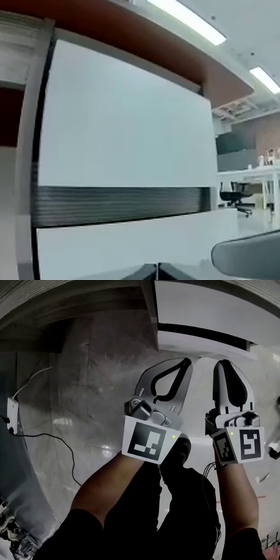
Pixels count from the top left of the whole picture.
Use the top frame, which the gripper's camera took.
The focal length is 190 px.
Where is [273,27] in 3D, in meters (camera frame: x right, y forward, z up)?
(1.931, 2.335, 1.803)

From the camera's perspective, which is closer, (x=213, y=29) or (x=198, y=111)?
(x=198, y=111)

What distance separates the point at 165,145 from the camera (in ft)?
0.617

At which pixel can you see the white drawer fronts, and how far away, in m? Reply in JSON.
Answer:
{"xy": [127, 136], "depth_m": 0.166}

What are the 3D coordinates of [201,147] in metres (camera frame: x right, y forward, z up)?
(0.073, 0.220, -0.008)

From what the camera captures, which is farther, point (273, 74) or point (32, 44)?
point (273, 74)

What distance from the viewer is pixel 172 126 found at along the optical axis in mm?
200

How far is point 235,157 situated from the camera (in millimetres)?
2254

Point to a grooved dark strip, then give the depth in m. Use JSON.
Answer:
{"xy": [127, 206], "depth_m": 0.176}

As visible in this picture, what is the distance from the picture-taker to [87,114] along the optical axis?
0.491 feet

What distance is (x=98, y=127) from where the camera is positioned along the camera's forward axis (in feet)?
0.500

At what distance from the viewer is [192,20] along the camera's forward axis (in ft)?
6.610

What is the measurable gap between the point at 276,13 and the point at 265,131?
3099 millimetres

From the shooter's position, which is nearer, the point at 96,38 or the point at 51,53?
the point at 51,53

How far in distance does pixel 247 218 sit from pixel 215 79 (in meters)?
3.177

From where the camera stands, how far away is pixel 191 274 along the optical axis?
3.11 inches

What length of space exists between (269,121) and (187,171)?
5.329 meters

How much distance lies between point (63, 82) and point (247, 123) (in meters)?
5.661

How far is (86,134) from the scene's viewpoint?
0.476ft
